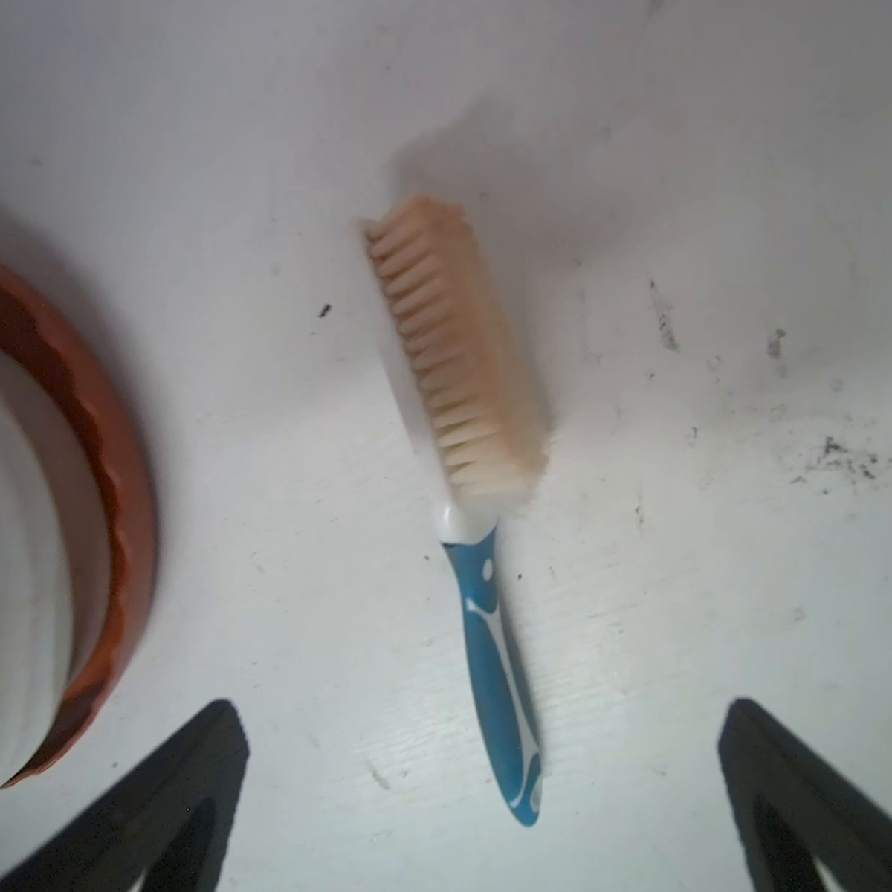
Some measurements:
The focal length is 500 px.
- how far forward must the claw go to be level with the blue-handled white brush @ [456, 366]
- approx. 0.066 m
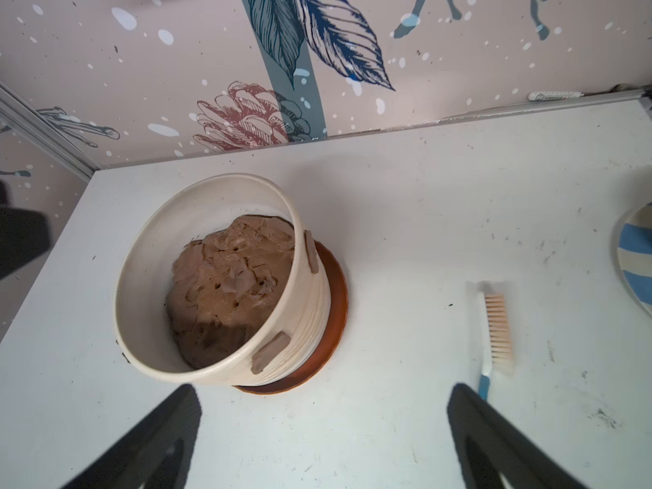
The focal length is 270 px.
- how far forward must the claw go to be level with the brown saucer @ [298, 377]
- approx. 0.170 m
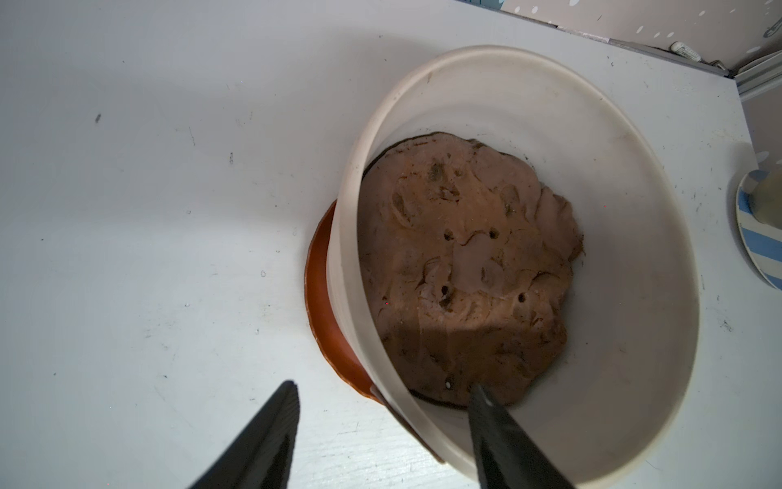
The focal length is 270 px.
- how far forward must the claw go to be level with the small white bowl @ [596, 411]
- approx. 0.033 m
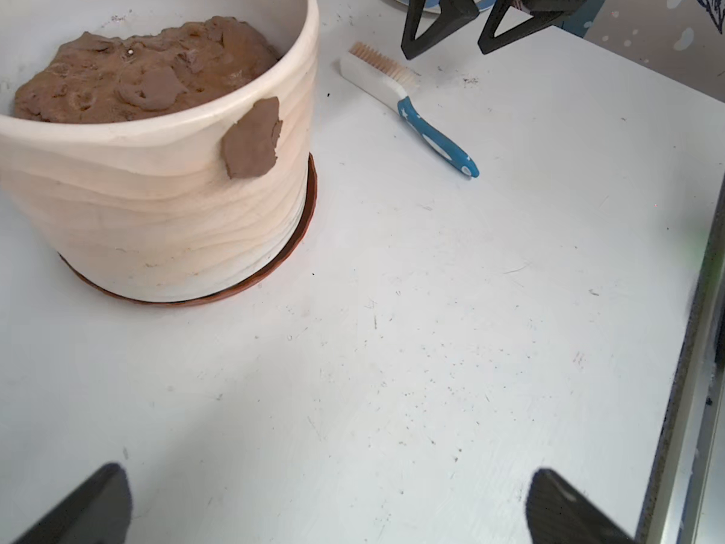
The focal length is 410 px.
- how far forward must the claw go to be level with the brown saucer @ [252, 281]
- approx. 0.201 m
